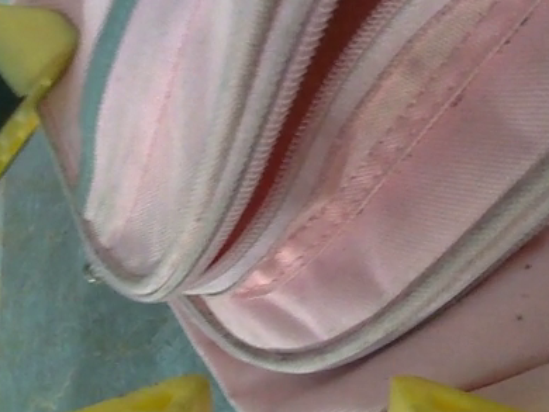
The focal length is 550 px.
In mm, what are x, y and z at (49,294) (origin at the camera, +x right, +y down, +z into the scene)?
(-201, 80, 504)

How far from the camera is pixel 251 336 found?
0.158 meters

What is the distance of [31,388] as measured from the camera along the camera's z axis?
0.533 meters

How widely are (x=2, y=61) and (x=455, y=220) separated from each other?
0.483ft

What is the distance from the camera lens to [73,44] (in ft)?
0.643

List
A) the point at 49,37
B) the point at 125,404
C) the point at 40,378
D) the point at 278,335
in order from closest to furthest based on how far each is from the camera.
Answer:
the point at 125,404, the point at 278,335, the point at 49,37, the point at 40,378

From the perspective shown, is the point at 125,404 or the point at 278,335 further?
the point at 278,335

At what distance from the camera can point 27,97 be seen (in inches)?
7.15

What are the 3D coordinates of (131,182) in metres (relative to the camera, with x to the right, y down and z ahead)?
(-0.037, -0.006, 0.145)

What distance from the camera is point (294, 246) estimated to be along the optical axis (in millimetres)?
134

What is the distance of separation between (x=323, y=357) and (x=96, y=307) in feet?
1.048

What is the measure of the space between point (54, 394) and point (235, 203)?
17.26 inches

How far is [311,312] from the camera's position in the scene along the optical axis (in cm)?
13.9

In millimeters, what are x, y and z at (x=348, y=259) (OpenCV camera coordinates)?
(17, 12, 129)

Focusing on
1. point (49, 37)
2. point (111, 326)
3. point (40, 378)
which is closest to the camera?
point (49, 37)

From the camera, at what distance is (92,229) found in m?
0.165

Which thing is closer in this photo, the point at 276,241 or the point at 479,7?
the point at 479,7

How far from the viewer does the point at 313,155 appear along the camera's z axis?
11.8 cm

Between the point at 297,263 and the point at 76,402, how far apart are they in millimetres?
372

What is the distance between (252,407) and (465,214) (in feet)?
0.321

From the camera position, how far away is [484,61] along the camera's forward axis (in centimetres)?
9.9

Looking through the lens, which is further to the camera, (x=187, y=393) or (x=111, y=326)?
(x=111, y=326)

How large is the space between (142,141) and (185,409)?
78 mm
